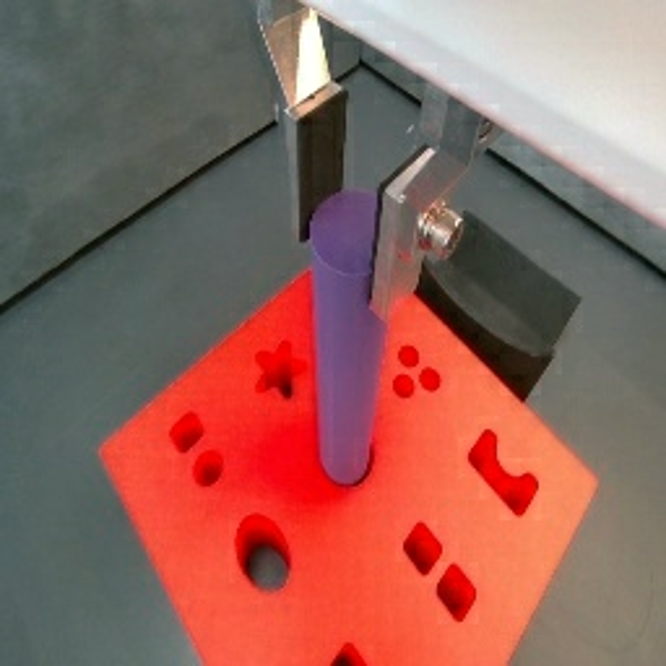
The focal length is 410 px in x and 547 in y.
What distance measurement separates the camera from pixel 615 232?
428 millimetres

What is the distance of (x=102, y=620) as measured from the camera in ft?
0.84

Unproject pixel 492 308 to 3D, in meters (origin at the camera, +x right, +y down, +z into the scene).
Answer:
(0.156, -0.019, 0.379)

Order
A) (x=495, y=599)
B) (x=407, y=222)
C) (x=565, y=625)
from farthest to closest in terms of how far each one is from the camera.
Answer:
(x=565, y=625)
(x=495, y=599)
(x=407, y=222)

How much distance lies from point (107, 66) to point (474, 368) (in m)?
0.40

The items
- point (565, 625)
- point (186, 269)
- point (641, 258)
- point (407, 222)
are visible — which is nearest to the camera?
point (407, 222)

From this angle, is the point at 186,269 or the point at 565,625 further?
the point at 186,269

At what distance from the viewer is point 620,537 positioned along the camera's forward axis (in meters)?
0.29

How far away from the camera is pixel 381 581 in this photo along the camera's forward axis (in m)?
0.23

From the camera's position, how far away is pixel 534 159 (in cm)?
46.3

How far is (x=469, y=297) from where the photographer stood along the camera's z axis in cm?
38.3

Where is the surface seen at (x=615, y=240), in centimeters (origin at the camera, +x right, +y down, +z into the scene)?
(31.3, -7.7, 43.5)

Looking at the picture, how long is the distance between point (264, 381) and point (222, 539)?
0.287 ft

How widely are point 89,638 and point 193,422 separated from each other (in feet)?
0.38

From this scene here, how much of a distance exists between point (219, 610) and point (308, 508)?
0.207 ft

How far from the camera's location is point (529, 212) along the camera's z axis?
449 millimetres

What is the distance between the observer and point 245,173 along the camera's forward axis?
459mm

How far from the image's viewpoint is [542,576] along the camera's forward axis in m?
0.23

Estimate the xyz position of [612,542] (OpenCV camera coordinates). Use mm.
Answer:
(207, 112, 290)

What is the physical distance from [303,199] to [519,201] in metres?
0.39

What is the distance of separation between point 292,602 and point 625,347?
0.34 meters

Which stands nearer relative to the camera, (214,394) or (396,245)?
(396,245)

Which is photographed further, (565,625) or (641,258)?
(641,258)
